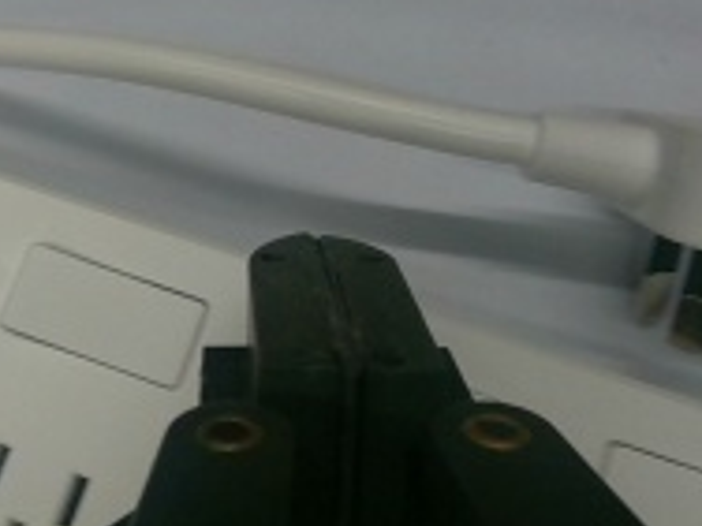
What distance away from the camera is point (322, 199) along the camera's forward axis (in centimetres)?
14.8

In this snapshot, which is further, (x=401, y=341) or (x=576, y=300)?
(x=576, y=300)

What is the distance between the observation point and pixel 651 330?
0.143 m

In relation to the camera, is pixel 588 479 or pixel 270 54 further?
pixel 270 54

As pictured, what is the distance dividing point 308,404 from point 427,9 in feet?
0.345

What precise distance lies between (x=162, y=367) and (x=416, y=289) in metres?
0.049

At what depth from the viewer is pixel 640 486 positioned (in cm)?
11.3

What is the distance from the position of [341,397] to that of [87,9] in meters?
0.116

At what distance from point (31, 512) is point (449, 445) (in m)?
0.068

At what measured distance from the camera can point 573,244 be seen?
14.7cm

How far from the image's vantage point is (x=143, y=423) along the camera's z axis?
0.113 meters

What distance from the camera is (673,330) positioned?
0.128 m

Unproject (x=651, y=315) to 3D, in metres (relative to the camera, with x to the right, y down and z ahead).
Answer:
(0.049, 0.009, 0.141)

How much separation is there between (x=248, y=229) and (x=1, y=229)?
0.144 ft

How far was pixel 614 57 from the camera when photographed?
0.157m

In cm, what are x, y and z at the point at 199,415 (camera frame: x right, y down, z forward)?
(-1.4, 1.4, 7.3)

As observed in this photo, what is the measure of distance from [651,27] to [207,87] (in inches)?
3.40

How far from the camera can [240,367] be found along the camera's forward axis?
0.284 feet

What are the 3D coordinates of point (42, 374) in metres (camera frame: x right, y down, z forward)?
(-0.045, 0.016, 0.114)

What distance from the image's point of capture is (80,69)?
0.424 ft

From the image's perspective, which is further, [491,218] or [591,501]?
[491,218]
